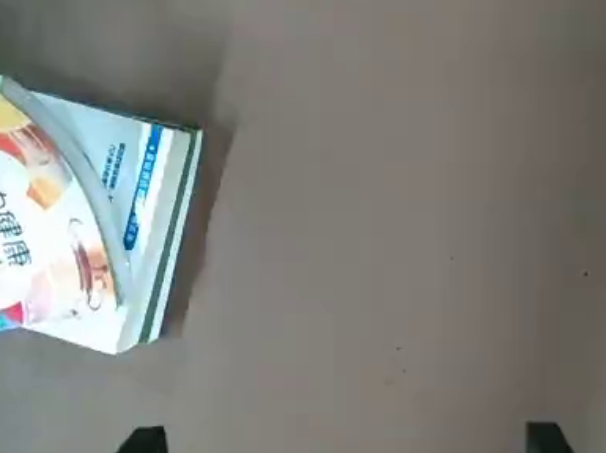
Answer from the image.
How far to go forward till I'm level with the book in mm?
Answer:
269 mm
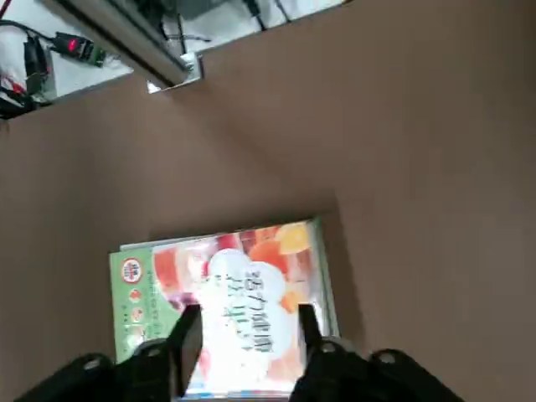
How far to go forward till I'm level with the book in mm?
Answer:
186 mm
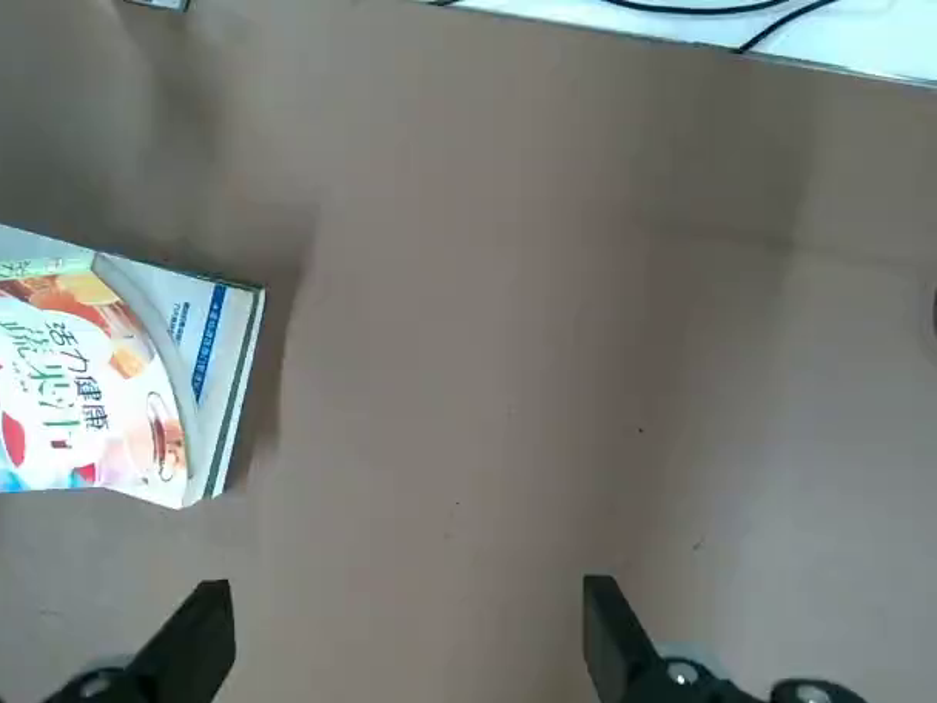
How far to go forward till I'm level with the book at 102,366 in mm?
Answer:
276 mm
